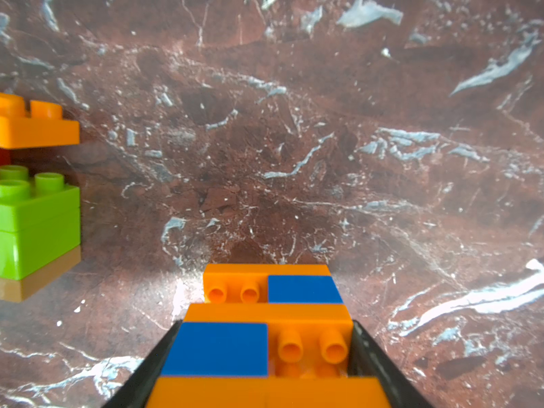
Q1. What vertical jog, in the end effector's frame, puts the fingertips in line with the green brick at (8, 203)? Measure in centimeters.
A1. up: 5.0

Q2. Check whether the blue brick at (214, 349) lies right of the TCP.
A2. No

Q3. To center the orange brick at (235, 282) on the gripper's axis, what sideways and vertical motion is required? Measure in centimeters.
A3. left: 1.5; up: 0.3

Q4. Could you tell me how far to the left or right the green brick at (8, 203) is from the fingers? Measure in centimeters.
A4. left: 9.4

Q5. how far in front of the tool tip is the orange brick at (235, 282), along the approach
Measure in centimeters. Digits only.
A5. 2.2

